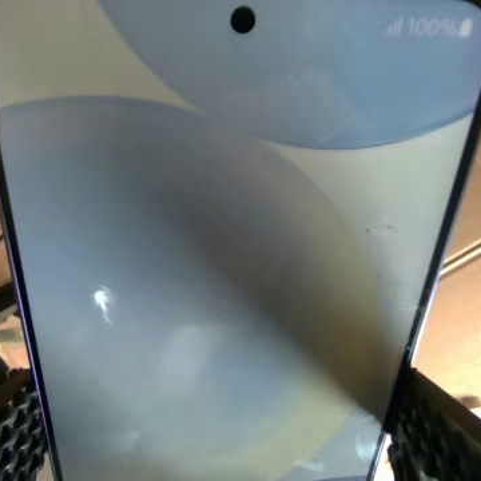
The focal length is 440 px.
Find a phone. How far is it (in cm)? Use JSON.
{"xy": [234, 139], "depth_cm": 6.7}
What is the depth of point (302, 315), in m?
0.081
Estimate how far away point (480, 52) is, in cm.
6.1
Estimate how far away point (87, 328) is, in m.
0.082
